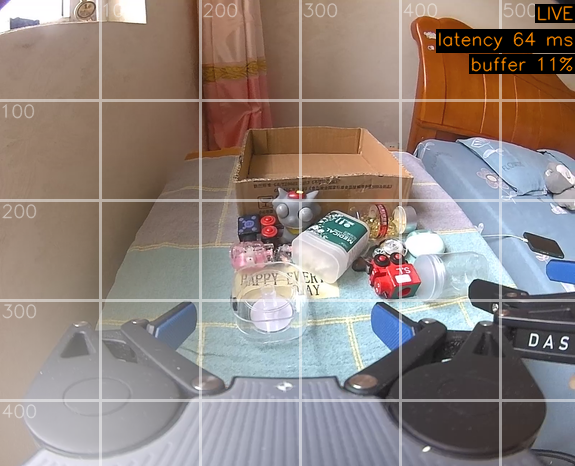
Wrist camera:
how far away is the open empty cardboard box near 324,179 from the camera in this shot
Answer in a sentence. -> Its depth is about 33.7 cm.
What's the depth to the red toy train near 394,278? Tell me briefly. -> Approximately 27.1 cm.
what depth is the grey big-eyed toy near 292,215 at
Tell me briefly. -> Roughly 31.8 cm.
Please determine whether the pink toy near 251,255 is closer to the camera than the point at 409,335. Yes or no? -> no
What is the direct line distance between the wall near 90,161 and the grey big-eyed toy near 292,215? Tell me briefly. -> Straight line: 32.1 cm.
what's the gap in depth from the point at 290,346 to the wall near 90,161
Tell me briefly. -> 7.4 cm farther.
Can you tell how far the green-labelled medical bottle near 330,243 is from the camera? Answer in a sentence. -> The green-labelled medical bottle near 330,243 sits about 29.3 cm away.
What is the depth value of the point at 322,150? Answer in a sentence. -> Its depth is about 55.5 cm.
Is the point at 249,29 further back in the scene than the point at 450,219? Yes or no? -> yes
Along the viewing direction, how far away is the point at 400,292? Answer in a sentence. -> It's 27.3 cm away.
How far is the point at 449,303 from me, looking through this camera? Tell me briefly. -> Maybe 27.1 cm.
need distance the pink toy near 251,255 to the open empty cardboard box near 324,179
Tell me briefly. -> Around 13.3 cm.
